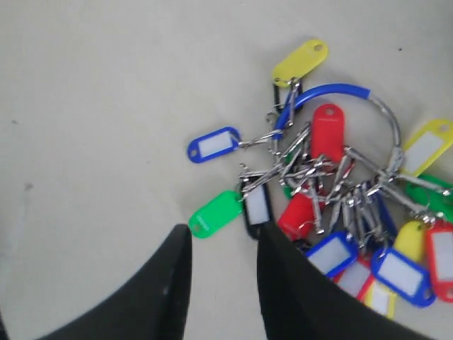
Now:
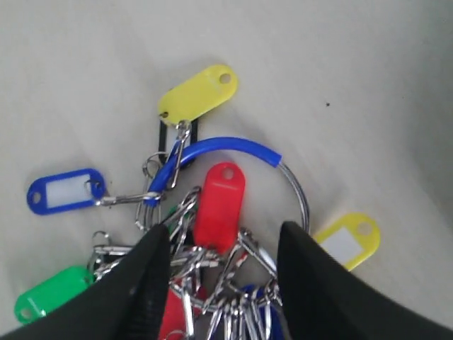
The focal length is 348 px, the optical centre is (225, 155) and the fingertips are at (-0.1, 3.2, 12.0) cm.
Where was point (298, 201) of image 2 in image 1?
[388, 120]
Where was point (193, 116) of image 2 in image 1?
[299, 75]
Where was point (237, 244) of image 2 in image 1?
[345, 156]
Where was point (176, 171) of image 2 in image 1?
[292, 114]
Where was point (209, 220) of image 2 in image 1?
[320, 143]
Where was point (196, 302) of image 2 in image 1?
[320, 197]
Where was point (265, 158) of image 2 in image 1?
[358, 93]
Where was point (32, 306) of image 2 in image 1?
[199, 222]
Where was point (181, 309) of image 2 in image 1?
[310, 205]
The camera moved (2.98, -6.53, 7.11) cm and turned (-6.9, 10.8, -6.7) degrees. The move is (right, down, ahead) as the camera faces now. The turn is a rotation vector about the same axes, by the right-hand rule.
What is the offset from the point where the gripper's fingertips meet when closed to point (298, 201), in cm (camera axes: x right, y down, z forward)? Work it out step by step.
In image 1: (388, 120)
Lens distortion: small
Corrected for the turn = (388, 120) rotated by (6.9, -10.8, 6.7) degrees = (321, 95)
Disparity in y = 95 - 201 = -106 px
Pixels from centre = 95 - 155 = -60 px
Depth = (focal length * move down - pixels from centre * move ahead) / disparity = (348 * (-6.53) - (-60) * 7.11) / (-106) = (-2272.44 - (-426.6)) / (-106) = -1845.84 / (-106) = 17.4 cm
Right of the camera = (x - centre x) * depth / focal length = (298 - 225) * 17.4 / 348 = 3.6 cm
Down from the camera = (y - centre y) * depth / focal length = (201 - 155) * 17.4 / 348 = 2.3 cm
From the fingertips = (right, down, depth) - fingertips = (3.6, 2.3, 17.4) - (-0.1, 3.2, 12.0) = (3.7, -0.9, 5.4) cm
Would the fingertips close on that exact spot? no
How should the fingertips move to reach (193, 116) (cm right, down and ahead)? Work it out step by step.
In image 1: (299, 75)
Lens distortion: small
Corrected for the turn = (299, 75) rotated by (6.9, -10.8, 6.7) degrees = (245, 38)
Disparity in y = 38 - 116 = -78 px
Pixels from centre = 38 - 155 = -117 px
Depth = (focal length * move down - pixels from centre * move ahead) / disparity = (348 * (-6.53) - (-117) * 7.11) / (-78) = (-2272.44 - (-831.87)) / (-78) = -1440.57 / (-78) = 18.5 cm
Right of the camera = (x - centre x) * depth / focal length = (193 - 225) * 18.5 / 348 = -1.7 cm
Down from the camera = (y - centre y) * depth / focal length = (116 - 155) * 18.5 / 348 = -2.1 cm
From the fingertips = (right, down, depth) - fingertips = (-1.7, -2.1, 18.5) - (-0.1, 3.2, 12.0) = (-1.6, -5.3, 6.5) cm
Would the fingertips close on that exact spot? no
